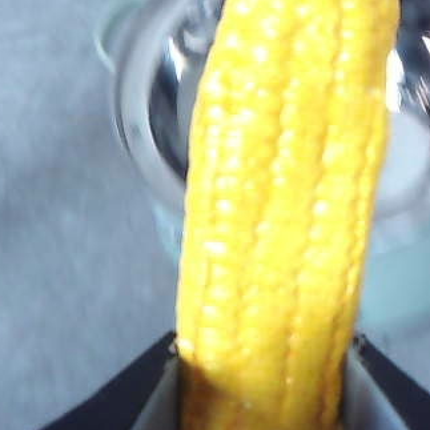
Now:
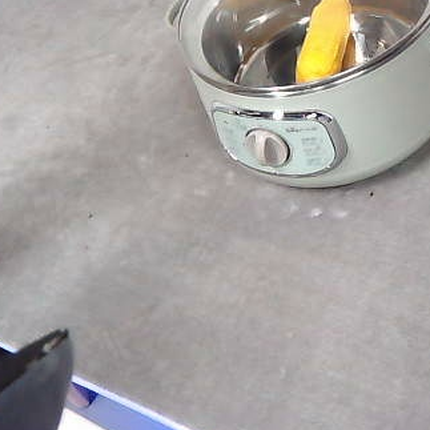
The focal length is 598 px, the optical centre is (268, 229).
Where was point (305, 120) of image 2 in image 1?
hidden
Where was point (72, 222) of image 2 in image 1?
out of view
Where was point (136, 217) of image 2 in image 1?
[51, 314]
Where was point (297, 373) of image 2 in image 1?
out of view
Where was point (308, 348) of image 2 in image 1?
out of view
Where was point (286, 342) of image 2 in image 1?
out of view
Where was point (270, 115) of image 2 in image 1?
hidden
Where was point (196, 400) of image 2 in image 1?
out of view
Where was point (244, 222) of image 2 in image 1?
hidden
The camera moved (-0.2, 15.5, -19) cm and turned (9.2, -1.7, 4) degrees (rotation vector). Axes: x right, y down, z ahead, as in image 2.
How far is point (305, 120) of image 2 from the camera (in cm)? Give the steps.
In image 1: hidden, so can't triangulate
Depth by eye: about 47.5 cm
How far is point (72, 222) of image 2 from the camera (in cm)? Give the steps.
In image 1: out of view, so can't triangulate
Depth by eye: about 63.9 cm
